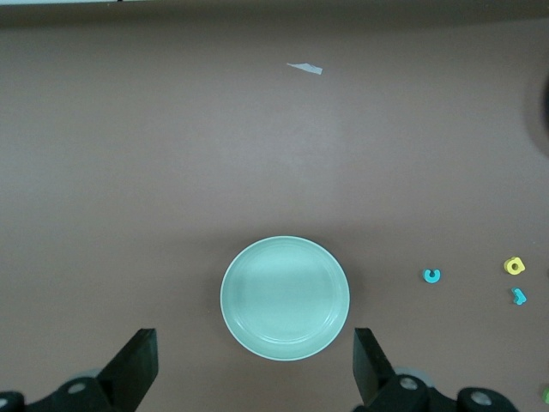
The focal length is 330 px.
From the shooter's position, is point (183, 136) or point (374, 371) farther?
point (183, 136)

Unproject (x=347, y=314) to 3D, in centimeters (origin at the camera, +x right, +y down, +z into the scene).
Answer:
(11.3, 16.8, 53.1)

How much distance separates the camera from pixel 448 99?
502 millimetres

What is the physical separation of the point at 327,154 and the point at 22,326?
1.873ft

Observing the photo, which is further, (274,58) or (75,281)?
(75,281)

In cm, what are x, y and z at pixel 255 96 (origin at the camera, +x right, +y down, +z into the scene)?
(-3.4, -17.3, 50.8)

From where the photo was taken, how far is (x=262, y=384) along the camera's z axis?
54.4 cm

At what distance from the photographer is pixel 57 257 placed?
0.534 m

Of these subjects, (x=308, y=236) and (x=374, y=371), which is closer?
(x=374, y=371)

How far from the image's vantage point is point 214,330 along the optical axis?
53.8 centimetres

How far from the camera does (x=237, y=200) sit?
52.1 cm

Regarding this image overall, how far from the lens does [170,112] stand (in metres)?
0.512

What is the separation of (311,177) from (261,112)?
12.7 centimetres

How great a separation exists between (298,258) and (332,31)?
0.349 m

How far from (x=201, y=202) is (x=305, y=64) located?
10.42 inches

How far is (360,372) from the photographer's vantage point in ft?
0.450

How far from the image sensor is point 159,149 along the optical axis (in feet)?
1.696
